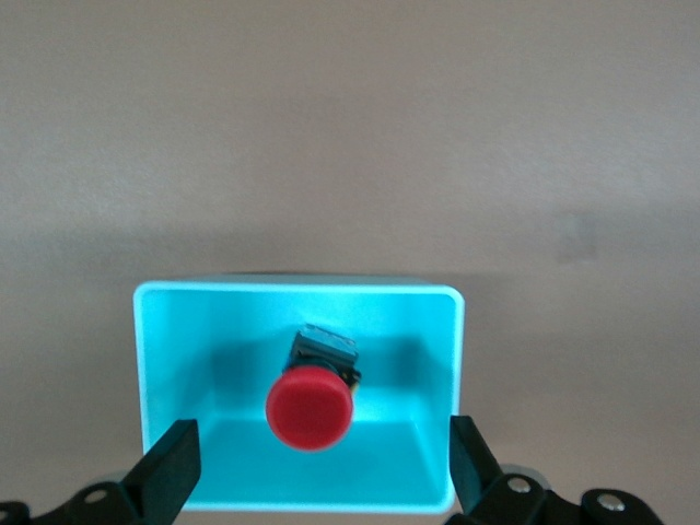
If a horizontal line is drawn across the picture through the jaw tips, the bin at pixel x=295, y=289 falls above it.
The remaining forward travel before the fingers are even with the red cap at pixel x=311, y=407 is 1.8 centimeters.
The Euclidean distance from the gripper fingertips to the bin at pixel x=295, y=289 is 5.9 centimeters.
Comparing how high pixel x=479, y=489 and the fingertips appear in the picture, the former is lower.
